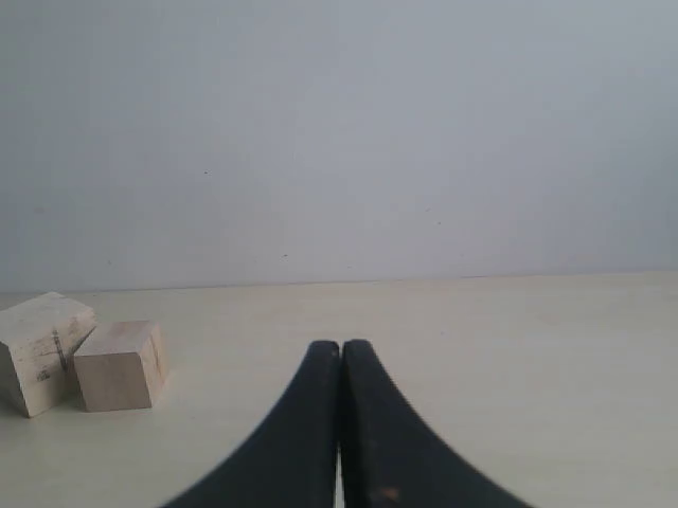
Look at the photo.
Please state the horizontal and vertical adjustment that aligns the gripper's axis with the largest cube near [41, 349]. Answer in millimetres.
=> left: 259 millimetres / down: 189 millimetres
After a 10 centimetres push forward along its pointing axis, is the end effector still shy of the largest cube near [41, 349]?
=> yes
